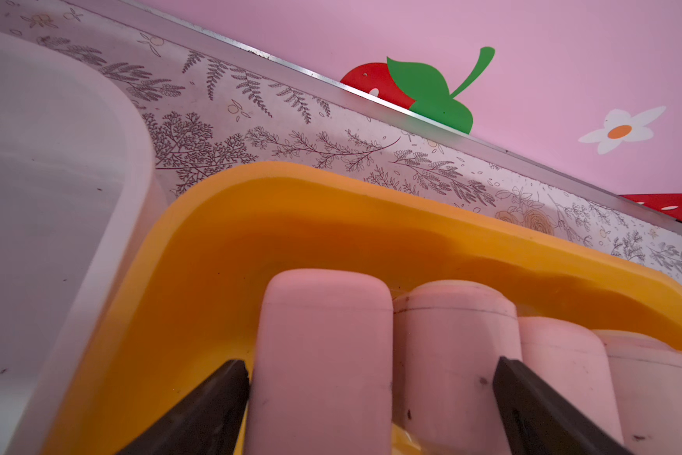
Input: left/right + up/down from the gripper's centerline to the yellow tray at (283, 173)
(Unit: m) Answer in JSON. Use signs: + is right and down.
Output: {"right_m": -0.042, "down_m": -0.054}
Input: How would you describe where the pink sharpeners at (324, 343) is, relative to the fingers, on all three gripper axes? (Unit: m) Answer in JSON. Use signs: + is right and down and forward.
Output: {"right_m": -0.015, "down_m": -0.018, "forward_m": -0.001}
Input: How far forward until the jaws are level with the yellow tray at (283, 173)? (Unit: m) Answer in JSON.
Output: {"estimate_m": 0.059}
